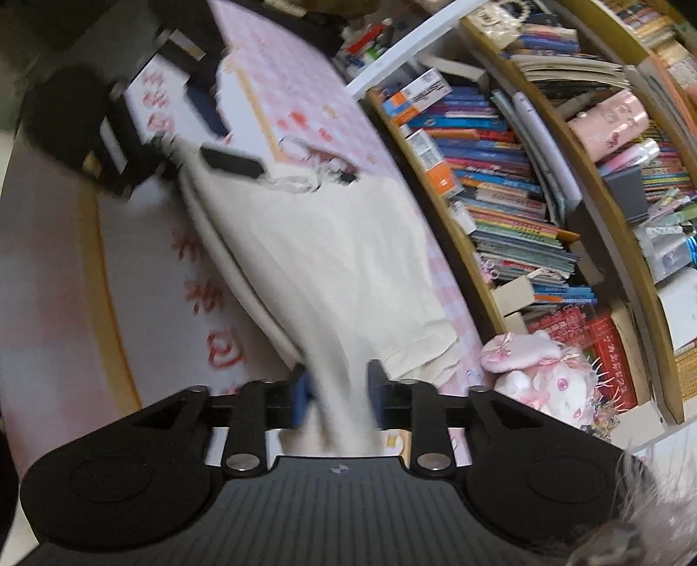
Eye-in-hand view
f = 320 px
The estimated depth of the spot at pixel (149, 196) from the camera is 7 inches.
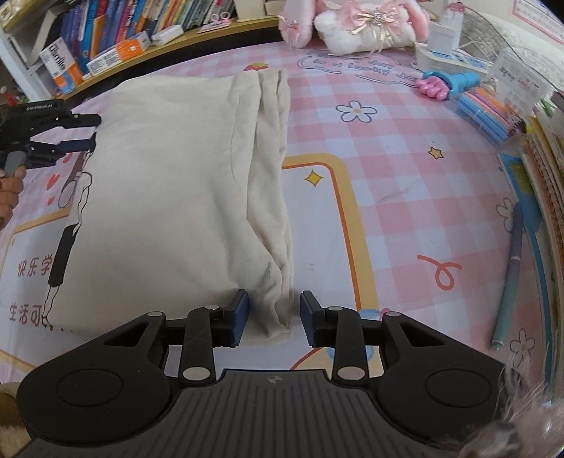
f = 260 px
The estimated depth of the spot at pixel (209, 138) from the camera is 8 inches.
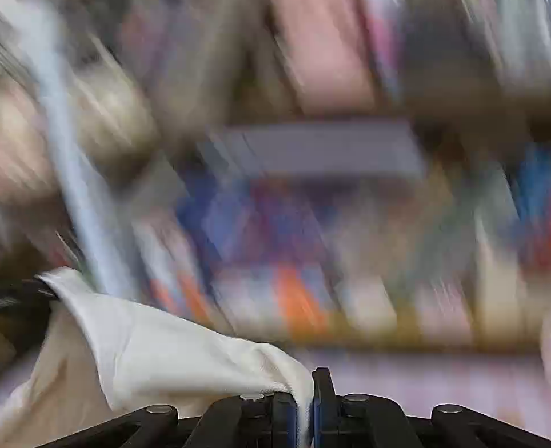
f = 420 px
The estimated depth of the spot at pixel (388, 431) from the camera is 3 inches.
